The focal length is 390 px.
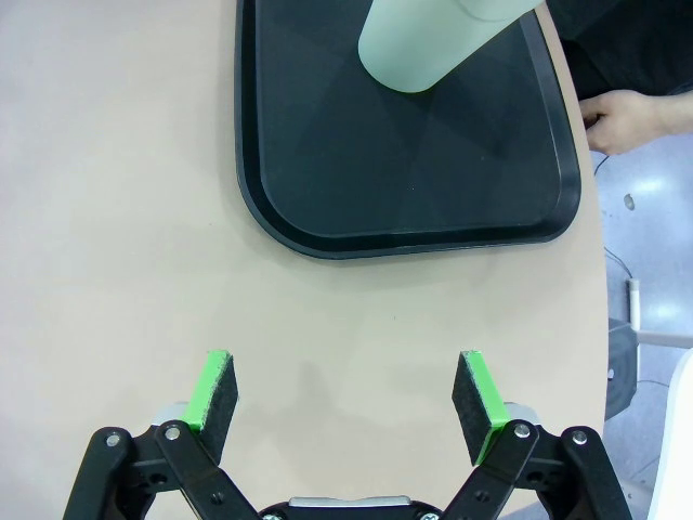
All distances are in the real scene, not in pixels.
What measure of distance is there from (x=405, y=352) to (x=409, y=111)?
17.2 centimetres

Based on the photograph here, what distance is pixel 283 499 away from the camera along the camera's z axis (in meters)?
0.24

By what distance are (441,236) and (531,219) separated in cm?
8.6

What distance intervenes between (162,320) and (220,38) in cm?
20.1

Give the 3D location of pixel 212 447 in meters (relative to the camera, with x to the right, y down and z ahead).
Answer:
(-0.037, 0.049, 0.096)

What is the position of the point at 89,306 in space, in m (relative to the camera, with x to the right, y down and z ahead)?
(-0.167, 0.024, 0.214)

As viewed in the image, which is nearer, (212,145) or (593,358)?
(212,145)

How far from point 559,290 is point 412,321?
5.46 inches

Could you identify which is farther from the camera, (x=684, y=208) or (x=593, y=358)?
(x=684, y=208)

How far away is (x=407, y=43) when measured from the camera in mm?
204

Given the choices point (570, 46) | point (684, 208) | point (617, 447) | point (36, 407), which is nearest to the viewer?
point (36, 407)

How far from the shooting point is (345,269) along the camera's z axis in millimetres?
255

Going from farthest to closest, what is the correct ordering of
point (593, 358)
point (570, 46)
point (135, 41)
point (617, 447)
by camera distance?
point (617, 447), point (570, 46), point (593, 358), point (135, 41)

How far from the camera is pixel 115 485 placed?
0.226 ft

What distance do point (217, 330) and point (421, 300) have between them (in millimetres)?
138

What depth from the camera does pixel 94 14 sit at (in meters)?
0.22

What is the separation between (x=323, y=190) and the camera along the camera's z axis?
250 mm

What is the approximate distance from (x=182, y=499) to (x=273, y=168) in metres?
0.23

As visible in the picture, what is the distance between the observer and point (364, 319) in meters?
0.26

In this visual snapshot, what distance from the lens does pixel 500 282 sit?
0.926 feet

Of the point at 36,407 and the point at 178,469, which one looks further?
the point at 36,407

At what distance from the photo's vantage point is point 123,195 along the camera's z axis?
223mm

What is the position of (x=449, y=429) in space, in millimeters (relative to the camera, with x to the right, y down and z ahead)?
(76, 120, 269)
